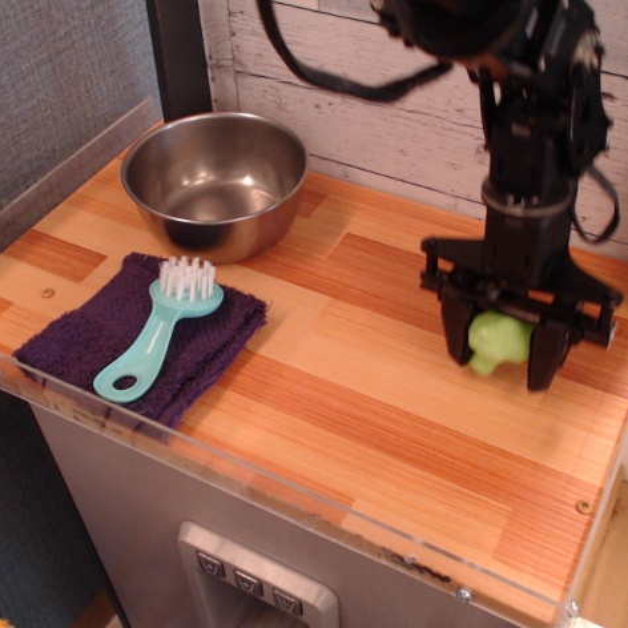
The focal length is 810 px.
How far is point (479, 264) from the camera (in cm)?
40.1
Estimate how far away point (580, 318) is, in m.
0.393
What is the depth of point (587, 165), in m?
0.357
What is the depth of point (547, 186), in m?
0.351
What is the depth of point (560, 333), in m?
0.387
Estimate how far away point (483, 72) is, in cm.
31.3
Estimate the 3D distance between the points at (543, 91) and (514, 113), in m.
0.042
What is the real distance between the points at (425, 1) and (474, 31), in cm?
2.5
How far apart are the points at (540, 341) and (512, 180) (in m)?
0.085
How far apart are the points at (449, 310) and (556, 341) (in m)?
0.058
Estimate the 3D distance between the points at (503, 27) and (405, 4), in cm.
3.2
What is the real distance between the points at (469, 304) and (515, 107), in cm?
10.3
